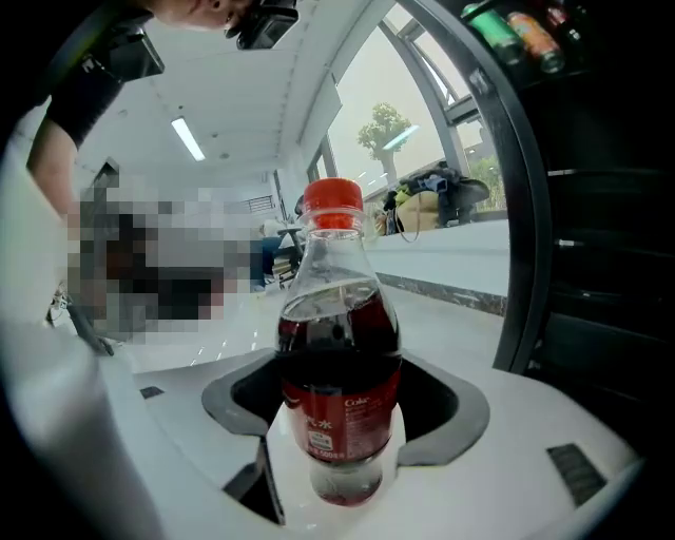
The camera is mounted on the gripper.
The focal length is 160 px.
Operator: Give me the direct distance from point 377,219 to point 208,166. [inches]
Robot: Around 153.3 in, point to point.
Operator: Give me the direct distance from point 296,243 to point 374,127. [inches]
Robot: Around 54.0 in, point to point.
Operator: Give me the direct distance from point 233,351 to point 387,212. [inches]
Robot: Around 51.5 in, point to point.
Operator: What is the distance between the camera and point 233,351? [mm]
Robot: 713 mm.
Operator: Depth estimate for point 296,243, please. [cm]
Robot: Somewhere near 158.1 cm.
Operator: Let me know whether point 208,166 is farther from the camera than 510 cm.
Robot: no
